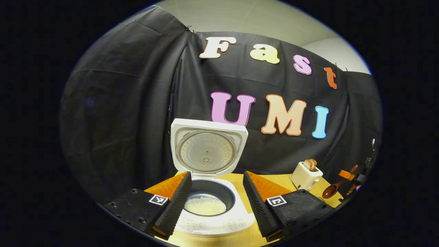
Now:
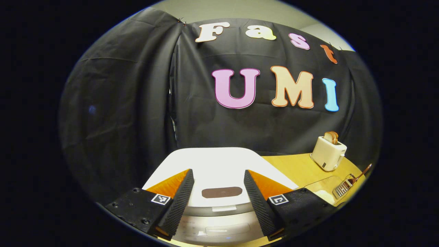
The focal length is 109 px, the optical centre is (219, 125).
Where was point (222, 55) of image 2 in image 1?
[222, 77]
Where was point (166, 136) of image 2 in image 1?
[163, 150]
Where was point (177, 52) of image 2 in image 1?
[181, 67]
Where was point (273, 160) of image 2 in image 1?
hidden
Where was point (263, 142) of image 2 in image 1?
[249, 162]
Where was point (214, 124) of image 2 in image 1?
hidden
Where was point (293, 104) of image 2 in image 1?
[281, 132]
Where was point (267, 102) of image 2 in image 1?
[257, 128]
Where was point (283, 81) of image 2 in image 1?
[275, 110]
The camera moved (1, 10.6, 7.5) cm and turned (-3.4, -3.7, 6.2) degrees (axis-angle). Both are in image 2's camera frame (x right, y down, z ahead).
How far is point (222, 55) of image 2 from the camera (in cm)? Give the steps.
Match in image 1: (222, 77)
Lens distortion: too large to triangulate
Depth by eye ~ 57.6 cm
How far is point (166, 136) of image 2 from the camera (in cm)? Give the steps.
Match in image 1: (163, 150)
Lens distortion: too large to triangulate
Depth by eye ~ 62.1 cm
